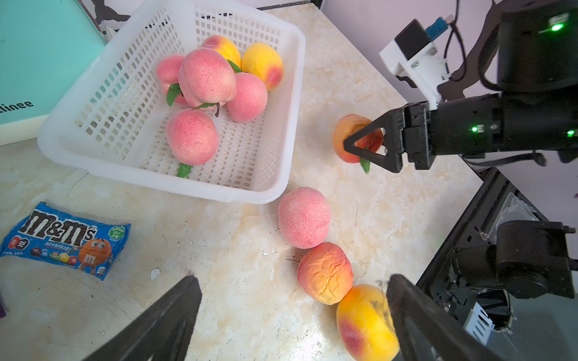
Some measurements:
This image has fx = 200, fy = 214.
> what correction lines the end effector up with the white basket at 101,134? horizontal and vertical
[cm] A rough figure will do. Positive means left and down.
(24, -2)
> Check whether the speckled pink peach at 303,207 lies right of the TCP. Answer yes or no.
yes
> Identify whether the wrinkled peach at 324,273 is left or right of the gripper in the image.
right
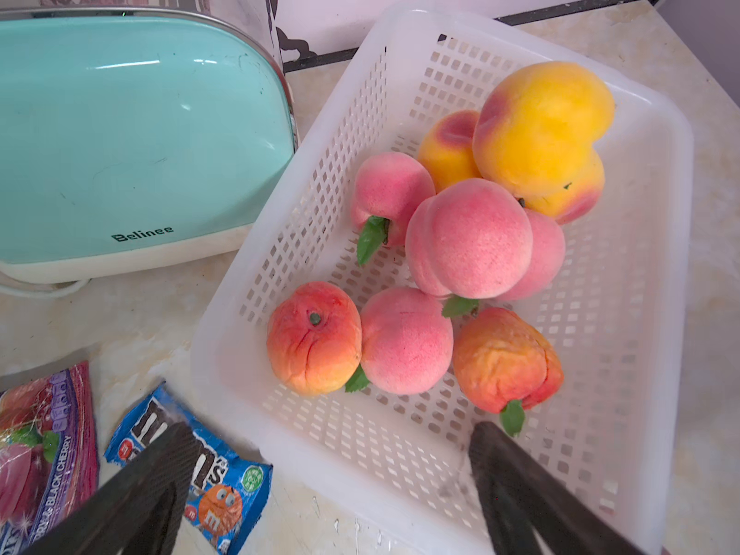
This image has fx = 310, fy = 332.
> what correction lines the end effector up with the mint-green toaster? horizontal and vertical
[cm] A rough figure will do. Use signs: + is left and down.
(12, -7)
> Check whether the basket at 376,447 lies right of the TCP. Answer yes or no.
yes
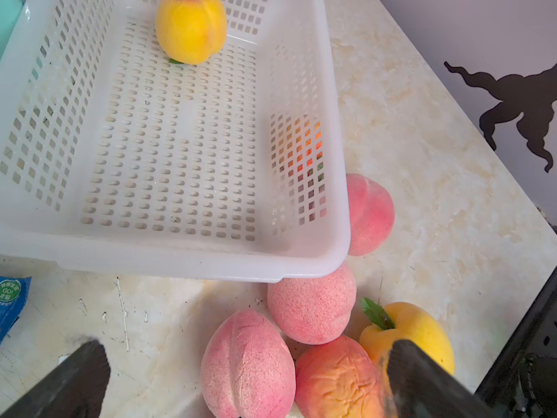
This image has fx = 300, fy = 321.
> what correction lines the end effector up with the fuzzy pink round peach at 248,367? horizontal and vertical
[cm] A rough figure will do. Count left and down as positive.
(0, 12)
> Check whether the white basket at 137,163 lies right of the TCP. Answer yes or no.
no
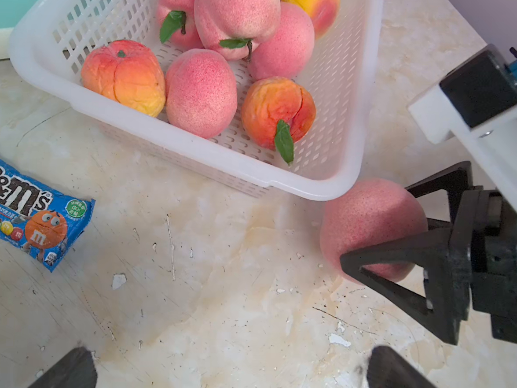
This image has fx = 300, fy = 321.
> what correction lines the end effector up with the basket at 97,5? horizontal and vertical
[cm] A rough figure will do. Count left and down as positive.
(11, -11)
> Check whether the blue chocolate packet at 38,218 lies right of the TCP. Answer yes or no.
no
